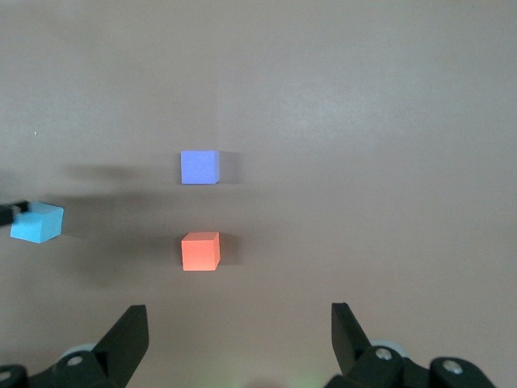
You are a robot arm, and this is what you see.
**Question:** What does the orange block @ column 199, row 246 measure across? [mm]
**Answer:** 70 mm.

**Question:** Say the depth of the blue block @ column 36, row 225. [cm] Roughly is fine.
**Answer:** 59 cm.

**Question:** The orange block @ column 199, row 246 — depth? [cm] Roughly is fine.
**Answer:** 59 cm.

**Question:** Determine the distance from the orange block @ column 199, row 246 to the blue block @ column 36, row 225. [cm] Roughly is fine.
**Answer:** 32 cm.

